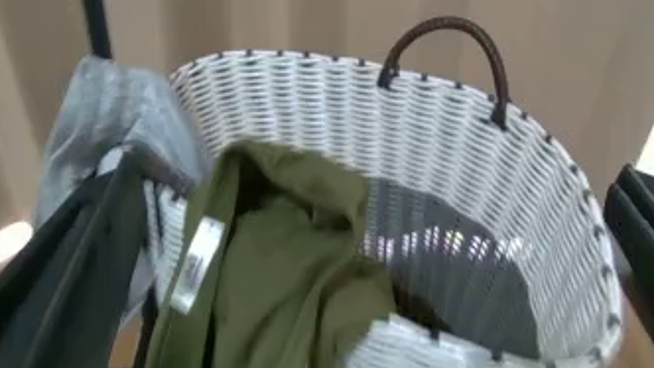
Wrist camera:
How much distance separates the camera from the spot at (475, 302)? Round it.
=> 68 cm
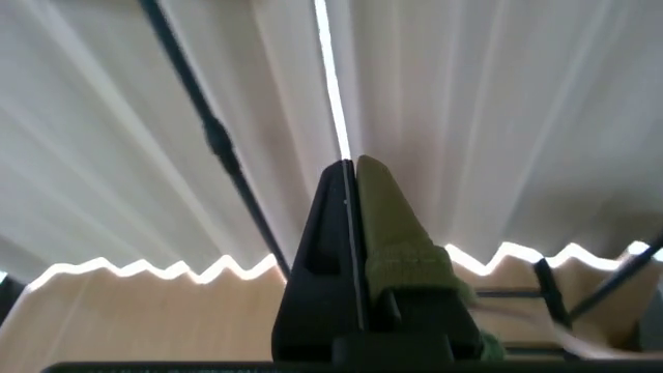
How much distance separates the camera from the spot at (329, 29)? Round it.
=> 50 cm
